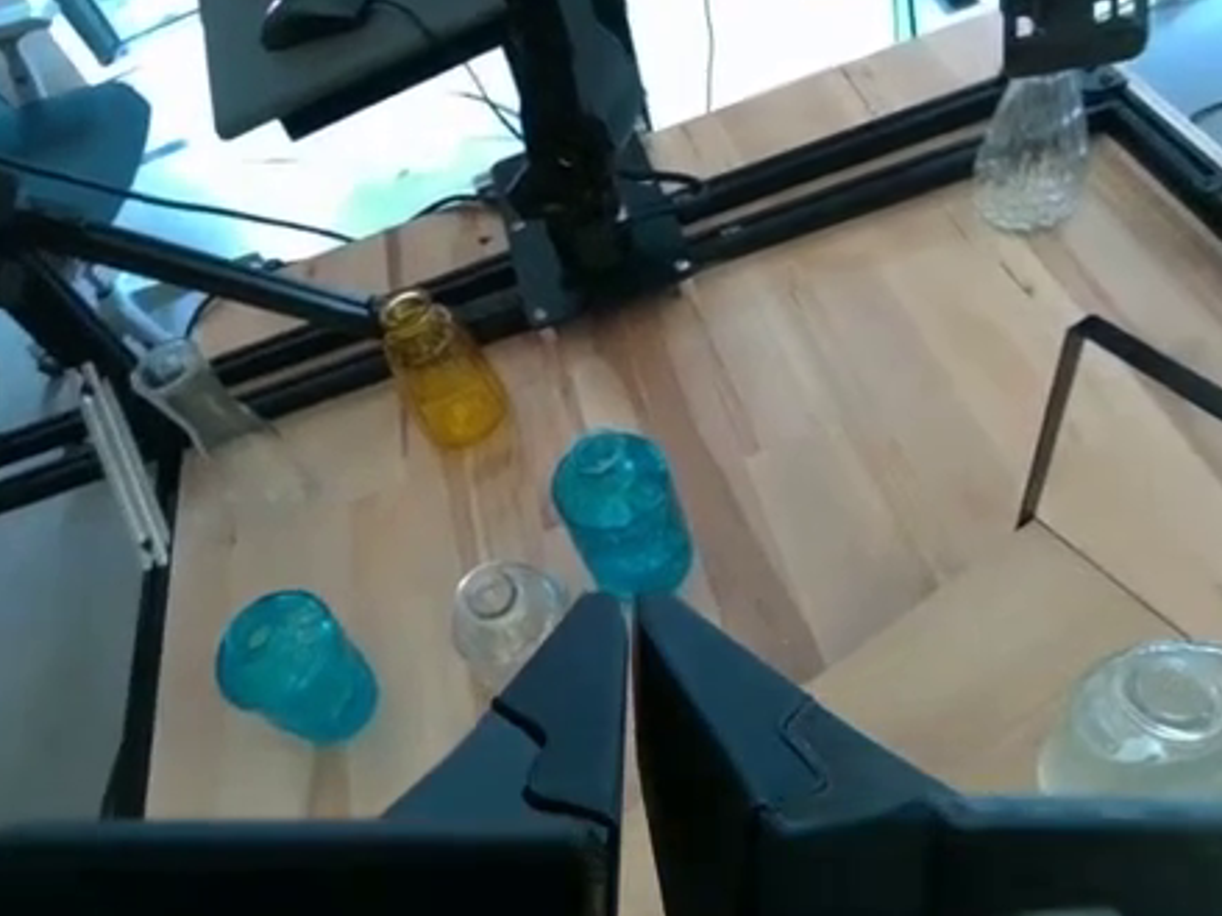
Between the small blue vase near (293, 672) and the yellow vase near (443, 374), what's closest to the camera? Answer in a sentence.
Comparing the small blue vase near (293, 672) and the yellow vase near (443, 374), the smaller distance from the camera belongs to the small blue vase.
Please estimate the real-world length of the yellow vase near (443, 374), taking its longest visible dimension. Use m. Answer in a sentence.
At full length, the yellow vase near (443, 374) measures close to 0.113 m.
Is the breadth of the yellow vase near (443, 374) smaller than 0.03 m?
nope
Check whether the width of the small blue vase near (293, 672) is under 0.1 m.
yep
